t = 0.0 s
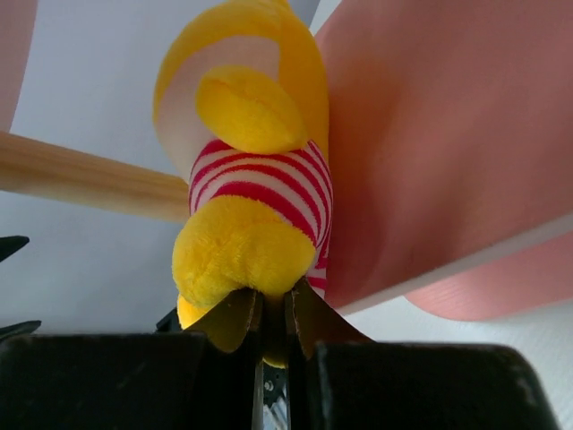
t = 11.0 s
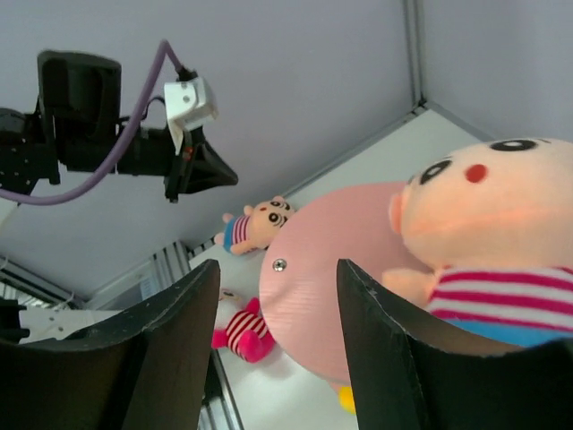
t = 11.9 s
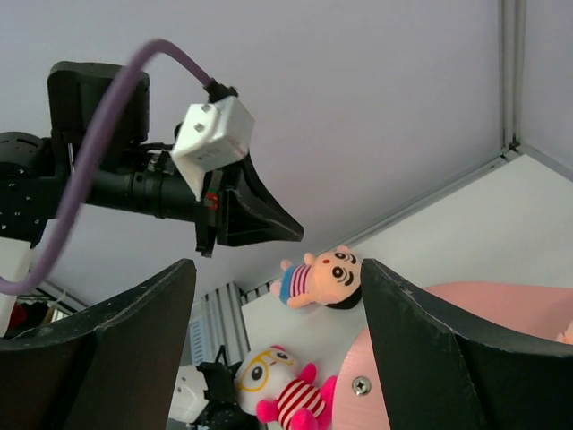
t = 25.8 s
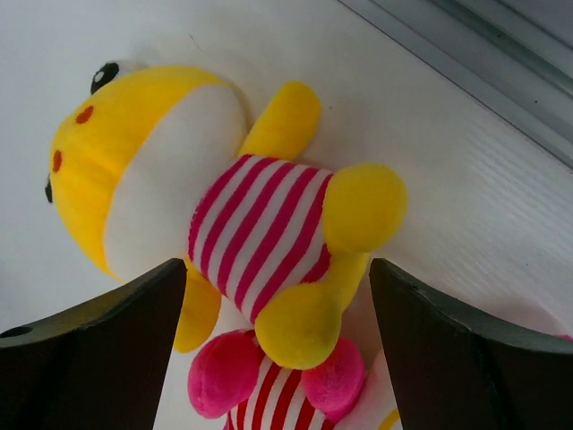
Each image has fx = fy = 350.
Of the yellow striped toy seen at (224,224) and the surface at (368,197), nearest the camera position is the surface at (368,197).
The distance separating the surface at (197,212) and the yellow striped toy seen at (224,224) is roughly 17 millimetres.
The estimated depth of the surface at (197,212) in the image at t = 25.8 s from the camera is 164 millimetres.
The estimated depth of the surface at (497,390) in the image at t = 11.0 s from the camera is 42 millimetres.
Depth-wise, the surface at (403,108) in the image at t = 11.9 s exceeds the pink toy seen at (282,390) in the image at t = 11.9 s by 137 millimetres.
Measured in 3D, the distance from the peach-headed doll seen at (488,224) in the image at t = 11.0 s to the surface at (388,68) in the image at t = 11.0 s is 752 millimetres.
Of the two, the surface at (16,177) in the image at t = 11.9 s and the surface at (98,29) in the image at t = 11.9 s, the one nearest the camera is the surface at (16,177) in the image at t = 11.9 s.
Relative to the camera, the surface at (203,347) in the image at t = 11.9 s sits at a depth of 758 millimetres.
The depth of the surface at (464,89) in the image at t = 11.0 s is 756 millimetres.
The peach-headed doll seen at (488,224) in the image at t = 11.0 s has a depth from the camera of 182 millimetres.
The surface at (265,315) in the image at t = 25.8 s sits 141 millimetres from the camera.
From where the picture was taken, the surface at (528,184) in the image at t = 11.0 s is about 177 millimetres away.
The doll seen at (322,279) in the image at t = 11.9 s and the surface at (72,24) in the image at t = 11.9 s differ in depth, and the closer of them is the surface at (72,24) in the image at t = 11.9 s.
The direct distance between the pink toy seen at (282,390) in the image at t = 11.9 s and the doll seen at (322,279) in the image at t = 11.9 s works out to 197 millimetres.
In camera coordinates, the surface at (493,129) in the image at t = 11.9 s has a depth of 776 millimetres.
